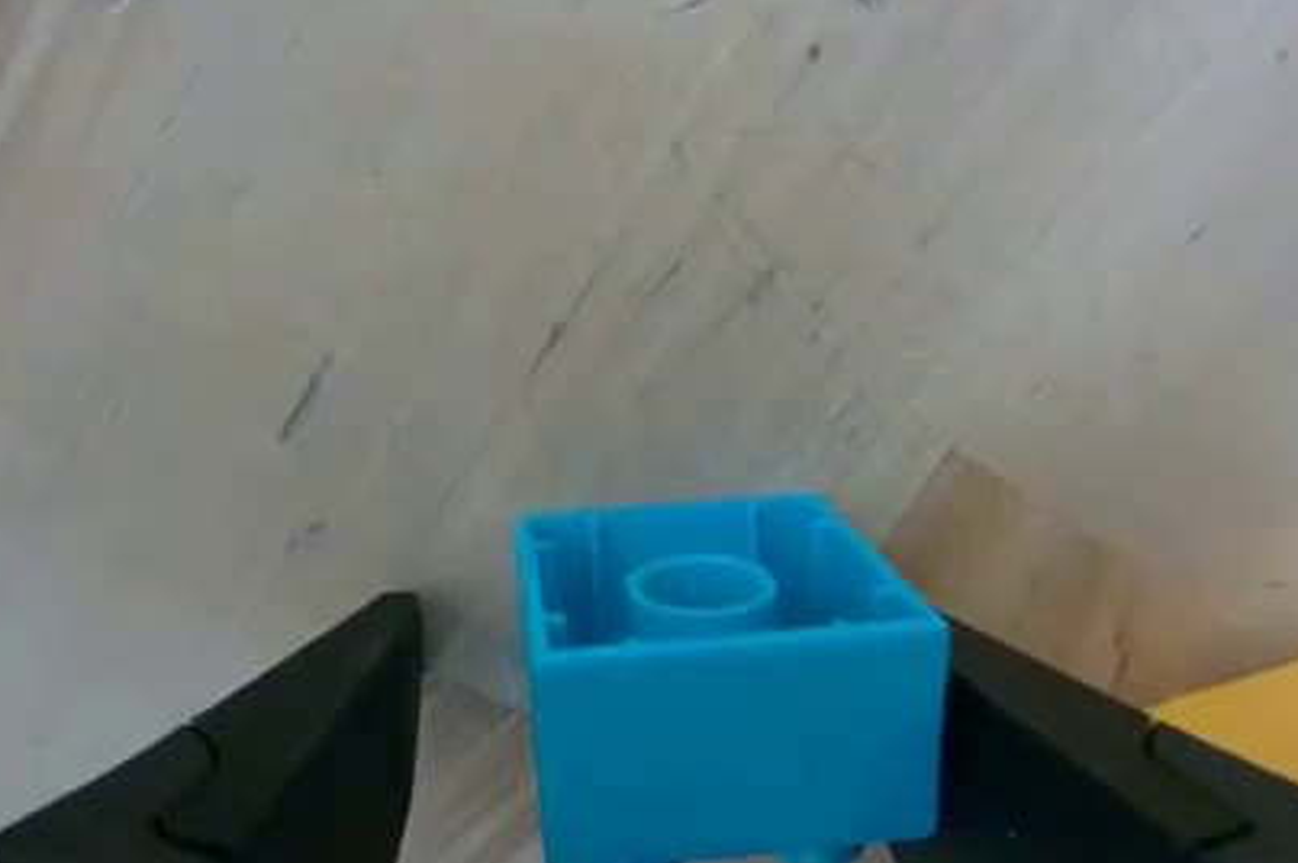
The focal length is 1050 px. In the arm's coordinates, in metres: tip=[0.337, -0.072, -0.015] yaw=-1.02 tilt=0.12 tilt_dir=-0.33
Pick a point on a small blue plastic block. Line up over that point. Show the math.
Small blue plastic block: pixel (739, 648)
Where the gripper would land: (646, 629)
Offset right in the picture ~ 0.001 m
Offset up in the picture ~ 0.013 m
Picture right, in the arm's axes = (cos(yaw), sin(yaw)) = (cos(-1.02), sin(-1.02)) = (0.523, -0.852)
Picture up, in the arm's axes = (-sin(yaw), cos(yaw)) = (0.852, 0.523)
Move = offset right * picture right + offset up * picture up = 0.001 * (0.523, -0.852) + 0.013 * (0.852, 0.523) = (0.012, 0.006) m
Goal = tip + move = (0.337, -0.072) + (0.012, 0.006) = (0.349, -0.066) m
Length of the move = sqrt(0.012**2 + 0.006**2) = 0.013 m
Lined up to begin with (within 0.02 m)? 0.013 < 0.02, so yes
